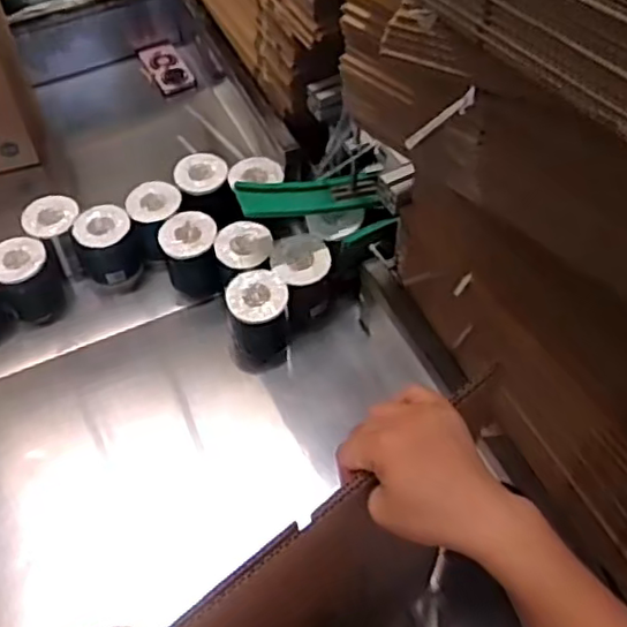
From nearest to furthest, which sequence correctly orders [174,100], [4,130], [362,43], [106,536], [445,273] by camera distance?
[362,43], [445,273], [106,536], [4,130], [174,100]

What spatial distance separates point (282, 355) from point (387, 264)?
0.226 metres

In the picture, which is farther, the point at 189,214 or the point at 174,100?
the point at 174,100

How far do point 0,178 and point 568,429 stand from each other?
109.8 centimetres

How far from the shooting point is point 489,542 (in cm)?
47.1

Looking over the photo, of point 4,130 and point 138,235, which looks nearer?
point 138,235

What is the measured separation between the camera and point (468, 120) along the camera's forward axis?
2.216ft

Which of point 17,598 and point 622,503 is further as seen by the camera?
point 17,598

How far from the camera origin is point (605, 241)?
2.153ft

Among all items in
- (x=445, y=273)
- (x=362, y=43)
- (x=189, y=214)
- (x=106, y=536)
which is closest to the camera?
(x=362, y=43)

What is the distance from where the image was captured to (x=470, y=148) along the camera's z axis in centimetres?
69.7

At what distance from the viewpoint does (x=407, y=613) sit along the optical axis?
95.1cm

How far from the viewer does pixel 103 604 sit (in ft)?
3.315

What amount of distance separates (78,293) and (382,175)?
571mm

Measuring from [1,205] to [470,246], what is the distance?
37.45 inches

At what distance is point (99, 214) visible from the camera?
3.782ft

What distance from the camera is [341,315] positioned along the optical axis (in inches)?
46.62

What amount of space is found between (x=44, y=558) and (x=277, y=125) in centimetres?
77.2

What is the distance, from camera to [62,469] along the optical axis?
1071mm

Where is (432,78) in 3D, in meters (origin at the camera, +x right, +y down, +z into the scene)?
(0.112, -0.222, 0.687)

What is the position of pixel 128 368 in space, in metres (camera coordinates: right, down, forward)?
(-0.294, 0.087, 1.144)

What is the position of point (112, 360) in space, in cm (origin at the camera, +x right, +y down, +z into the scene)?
(-32.0, 7.4, 114.3)

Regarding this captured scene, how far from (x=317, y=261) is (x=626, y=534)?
0.553 metres
